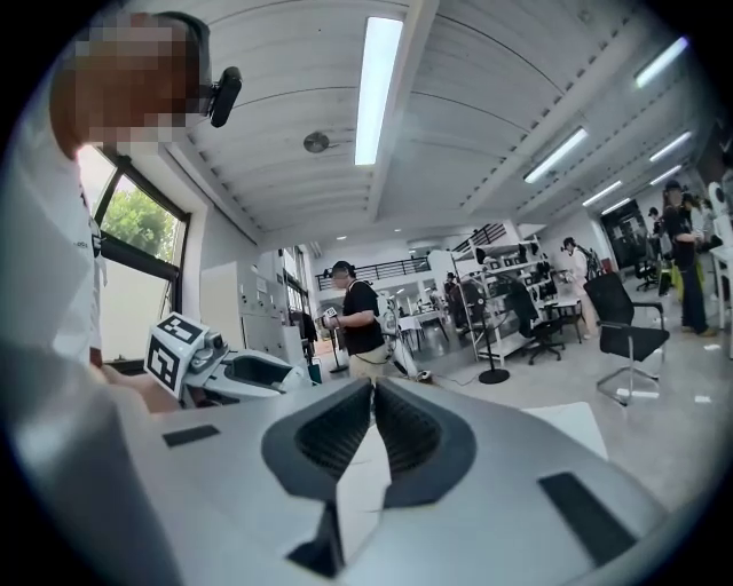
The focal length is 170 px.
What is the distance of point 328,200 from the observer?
228.9 centimetres

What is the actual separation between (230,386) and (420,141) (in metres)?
2.39

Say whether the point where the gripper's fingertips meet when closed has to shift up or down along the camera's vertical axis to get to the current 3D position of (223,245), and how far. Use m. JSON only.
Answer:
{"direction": "up", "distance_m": 0.592}

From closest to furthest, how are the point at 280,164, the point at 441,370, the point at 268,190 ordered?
the point at 280,164 < the point at 268,190 < the point at 441,370

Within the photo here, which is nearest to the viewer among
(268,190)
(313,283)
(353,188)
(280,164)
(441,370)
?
(280,164)

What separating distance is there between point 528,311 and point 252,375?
3.15 m

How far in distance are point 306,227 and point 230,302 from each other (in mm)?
1859

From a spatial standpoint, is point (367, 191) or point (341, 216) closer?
point (367, 191)

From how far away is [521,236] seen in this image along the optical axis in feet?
10.81

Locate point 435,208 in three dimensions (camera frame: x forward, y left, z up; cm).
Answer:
(305.2, -120.0, 159.8)

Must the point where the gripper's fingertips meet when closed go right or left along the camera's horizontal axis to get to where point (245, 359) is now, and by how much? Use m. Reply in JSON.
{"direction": "left", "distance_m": 0.185}

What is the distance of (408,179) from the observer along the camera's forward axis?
7.101ft

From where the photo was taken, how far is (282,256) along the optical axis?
3699 mm

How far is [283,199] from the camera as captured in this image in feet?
6.58

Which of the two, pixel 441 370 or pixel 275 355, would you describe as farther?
pixel 441 370

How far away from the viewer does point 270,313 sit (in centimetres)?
176.2

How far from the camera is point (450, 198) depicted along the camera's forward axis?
2.77m

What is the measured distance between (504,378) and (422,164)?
2977mm

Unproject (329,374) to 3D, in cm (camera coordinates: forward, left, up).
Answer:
(317.5, 88.3, -166.4)

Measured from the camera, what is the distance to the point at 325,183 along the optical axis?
1.95 metres

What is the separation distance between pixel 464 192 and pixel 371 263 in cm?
310.0

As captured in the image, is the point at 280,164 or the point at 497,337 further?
the point at 497,337

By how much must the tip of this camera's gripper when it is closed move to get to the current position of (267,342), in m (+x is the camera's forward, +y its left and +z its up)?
(1.419, 1.054, -0.462)

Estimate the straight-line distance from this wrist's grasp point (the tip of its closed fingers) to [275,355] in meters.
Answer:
1.95

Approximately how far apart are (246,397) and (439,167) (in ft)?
9.22

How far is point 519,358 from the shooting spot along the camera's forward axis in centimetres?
210.9

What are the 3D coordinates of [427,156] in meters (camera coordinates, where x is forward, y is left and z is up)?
(1.781, -0.674, 1.691)
